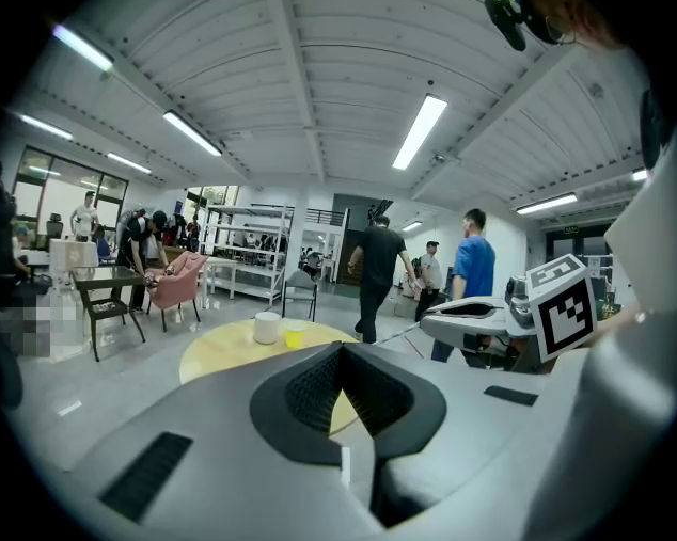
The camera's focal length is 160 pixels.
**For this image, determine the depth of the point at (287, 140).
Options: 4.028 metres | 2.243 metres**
2.243 metres

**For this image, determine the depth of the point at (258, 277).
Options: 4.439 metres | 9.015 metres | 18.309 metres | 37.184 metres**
4.439 metres

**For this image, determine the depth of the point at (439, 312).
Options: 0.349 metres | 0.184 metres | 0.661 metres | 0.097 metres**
0.184 metres

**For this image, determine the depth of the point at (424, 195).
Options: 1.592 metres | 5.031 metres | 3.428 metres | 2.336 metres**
3.428 metres

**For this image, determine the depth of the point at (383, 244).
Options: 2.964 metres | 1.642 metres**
1.642 metres

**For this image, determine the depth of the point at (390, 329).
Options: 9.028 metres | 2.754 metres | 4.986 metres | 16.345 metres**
2.754 metres

